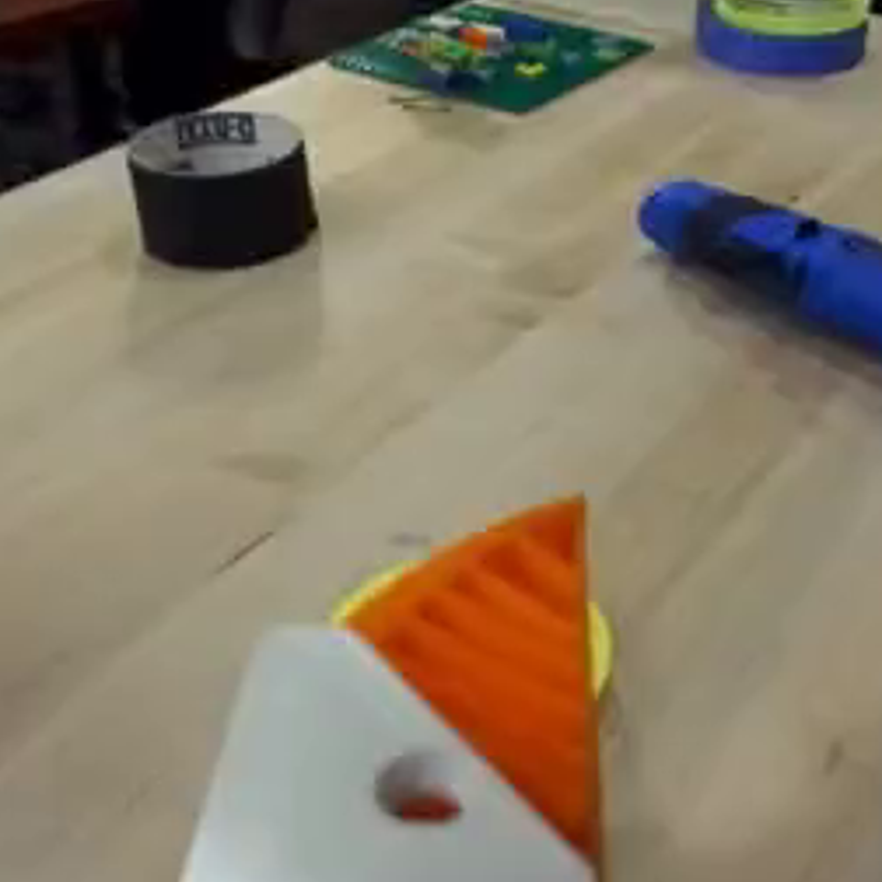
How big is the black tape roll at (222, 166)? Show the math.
Real size ≈ 7.9 cm
Edges: (139, 203), (305, 176)
Size in the image = √((305 - 139)² + (203 - 176)²) = 168 px
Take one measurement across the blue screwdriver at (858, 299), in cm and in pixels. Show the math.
Real size ≈ 4.2 cm
Edges: (846, 337), (877, 244)
Size in the image = √((877 - 846)² + (337 - 244)²) = 98 px
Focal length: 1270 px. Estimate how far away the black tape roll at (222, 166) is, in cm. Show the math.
Distance from the camera = focal length × real size / size in the image = 1270 × 7.9 / 168 = 59.7 cm
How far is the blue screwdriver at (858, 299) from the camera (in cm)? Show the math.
Distance from the camera = focal length × real size / size in the image = 1270 × 4.2 / 98 = 54.4 cm
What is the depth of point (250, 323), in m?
0.577
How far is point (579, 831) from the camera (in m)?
0.136
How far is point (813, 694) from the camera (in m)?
0.396
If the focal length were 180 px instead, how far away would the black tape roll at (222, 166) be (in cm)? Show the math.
Distance from the camera = focal length × real size / size in the image = 180 × 7.9 / 168 = 8.5 cm
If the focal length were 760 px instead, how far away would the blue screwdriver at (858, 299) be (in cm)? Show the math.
Distance from the camera = focal length × real size / size in the image = 760 × 4.2 / 98 = 32.6 cm
